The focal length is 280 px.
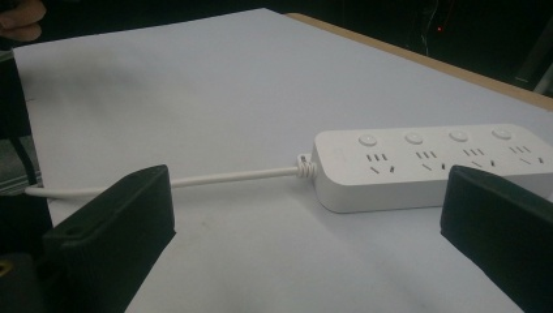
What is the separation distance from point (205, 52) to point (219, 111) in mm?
190

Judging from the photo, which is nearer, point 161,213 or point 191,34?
point 161,213

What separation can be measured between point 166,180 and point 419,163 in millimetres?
193

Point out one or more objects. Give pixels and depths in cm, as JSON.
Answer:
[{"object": "power strip", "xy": [432, 164], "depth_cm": 21.5}]

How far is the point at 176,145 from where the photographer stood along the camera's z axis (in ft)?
0.897

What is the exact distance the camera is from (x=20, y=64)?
0.403m

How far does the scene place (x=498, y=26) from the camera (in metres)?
1.437

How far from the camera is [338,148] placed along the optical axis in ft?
0.749

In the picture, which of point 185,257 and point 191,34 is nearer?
point 185,257

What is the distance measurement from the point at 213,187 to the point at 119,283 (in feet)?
0.561

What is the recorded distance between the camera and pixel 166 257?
0.601ft

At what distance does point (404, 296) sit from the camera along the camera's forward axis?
0.557ft

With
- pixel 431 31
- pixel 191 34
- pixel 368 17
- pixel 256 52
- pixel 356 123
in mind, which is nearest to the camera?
pixel 356 123

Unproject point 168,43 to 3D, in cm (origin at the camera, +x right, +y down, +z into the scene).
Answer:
(-18.6, -19.5, 49.0)

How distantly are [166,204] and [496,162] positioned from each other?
0.245 m

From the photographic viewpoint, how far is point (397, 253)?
0.192 metres

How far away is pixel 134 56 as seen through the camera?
441mm

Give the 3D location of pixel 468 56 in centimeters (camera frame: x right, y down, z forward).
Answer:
(110.0, -56.8, 160.5)
